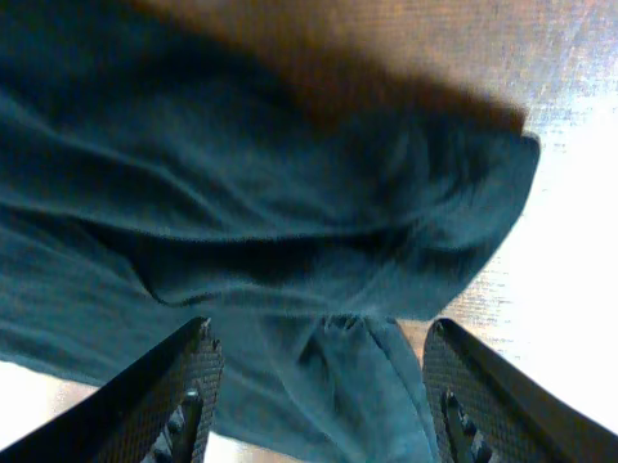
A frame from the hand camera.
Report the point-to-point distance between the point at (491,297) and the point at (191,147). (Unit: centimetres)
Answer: 11.2
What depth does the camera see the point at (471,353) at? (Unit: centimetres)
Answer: 7.3
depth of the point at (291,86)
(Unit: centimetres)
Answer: 11.9
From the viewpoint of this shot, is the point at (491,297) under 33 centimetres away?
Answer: Yep
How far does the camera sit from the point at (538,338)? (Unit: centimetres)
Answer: 15.3
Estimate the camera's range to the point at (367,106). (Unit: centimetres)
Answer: 11.6
